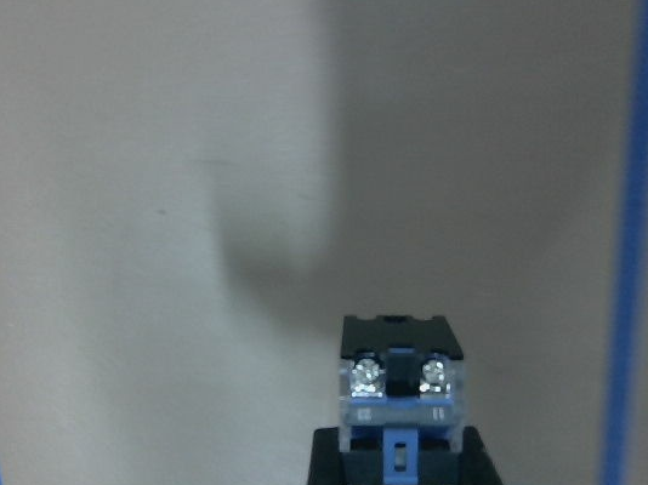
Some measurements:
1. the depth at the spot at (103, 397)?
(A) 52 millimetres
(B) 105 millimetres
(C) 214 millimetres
C
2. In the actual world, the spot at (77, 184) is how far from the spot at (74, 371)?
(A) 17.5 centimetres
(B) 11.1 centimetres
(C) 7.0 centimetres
C
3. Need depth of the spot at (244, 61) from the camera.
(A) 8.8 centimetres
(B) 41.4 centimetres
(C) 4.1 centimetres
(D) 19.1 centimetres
D
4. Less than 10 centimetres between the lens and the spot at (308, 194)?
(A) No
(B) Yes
A
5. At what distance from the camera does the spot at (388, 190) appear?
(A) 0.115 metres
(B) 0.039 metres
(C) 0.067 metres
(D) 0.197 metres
D
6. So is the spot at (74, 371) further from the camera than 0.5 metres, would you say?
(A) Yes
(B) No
B
